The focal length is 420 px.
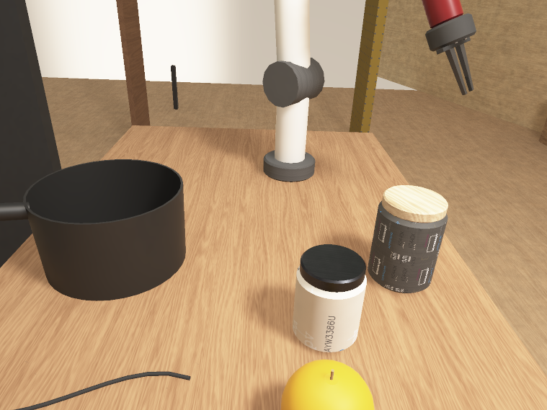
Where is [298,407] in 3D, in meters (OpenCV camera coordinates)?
(0.021, 0.165, 0.342)

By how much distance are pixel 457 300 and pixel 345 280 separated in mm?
226

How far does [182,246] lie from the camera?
1.979 ft

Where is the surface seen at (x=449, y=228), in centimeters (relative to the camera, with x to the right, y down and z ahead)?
(85.6, 11.6, 203.5)

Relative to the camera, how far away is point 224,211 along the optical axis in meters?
0.755

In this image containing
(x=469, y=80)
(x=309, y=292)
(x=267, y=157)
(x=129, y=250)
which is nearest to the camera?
(x=309, y=292)

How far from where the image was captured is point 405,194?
0.555 m

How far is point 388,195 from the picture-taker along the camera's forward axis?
1.801 ft

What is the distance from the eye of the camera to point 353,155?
1.031 metres

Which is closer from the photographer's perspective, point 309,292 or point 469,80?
point 309,292

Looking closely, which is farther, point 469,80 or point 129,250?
point 469,80

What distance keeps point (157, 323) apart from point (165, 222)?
0.125 m

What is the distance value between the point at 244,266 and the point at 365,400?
0.298 metres

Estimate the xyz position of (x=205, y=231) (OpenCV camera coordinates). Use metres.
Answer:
(-0.113, 0.044, 0.692)

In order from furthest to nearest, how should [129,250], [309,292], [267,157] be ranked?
[267,157]
[129,250]
[309,292]

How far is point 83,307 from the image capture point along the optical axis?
52.5 centimetres

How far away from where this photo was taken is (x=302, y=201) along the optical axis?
80.2 cm

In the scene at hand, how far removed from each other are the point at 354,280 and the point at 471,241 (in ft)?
5.659

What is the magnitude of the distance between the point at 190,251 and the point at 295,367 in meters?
0.262

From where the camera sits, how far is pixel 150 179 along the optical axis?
26.05 inches

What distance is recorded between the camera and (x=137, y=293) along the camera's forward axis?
0.548m

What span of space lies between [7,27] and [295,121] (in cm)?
84.4
